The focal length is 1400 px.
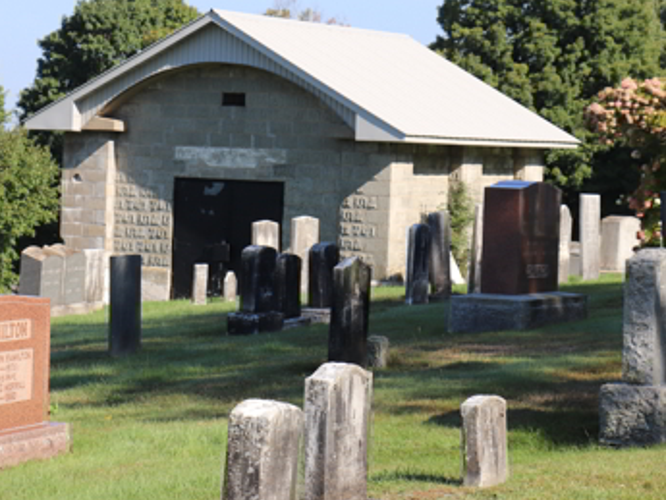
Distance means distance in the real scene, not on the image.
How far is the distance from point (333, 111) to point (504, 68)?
18.2m

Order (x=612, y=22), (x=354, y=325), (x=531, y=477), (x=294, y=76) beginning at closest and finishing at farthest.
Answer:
(x=531, y=477) < (x=354, y=325) < (x=294, y=76) < (x=612, y=22)

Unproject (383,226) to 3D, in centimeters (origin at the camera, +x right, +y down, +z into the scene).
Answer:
(97, -45, 2720)

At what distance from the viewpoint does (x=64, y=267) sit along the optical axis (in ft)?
76.5

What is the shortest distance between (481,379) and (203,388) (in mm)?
2778

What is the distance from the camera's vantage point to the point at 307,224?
23814 millimetres

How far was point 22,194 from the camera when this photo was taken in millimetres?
44181

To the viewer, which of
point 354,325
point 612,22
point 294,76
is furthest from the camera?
point 612,22

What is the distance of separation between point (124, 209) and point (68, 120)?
7.32ft

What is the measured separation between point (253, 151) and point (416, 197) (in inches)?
136

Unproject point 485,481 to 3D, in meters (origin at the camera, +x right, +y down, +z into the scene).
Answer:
(1.01, 1.54, 9.41)

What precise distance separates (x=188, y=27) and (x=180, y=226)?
420 centimetres

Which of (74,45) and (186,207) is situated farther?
(74,45)

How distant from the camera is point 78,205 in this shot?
2992 centimetres

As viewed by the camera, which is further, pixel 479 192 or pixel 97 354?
pixel 479 192

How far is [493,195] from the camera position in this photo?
17431 millimetres

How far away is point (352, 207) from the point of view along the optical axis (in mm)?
27543

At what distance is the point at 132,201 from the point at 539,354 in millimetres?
16391

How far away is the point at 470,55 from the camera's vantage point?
4481 centimetres

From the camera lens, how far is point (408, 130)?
26.0 metres

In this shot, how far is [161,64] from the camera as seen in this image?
28.6 m

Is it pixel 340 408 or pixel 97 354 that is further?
pixel 97 354

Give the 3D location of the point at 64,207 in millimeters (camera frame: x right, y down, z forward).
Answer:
(-5826, -920, 30111)
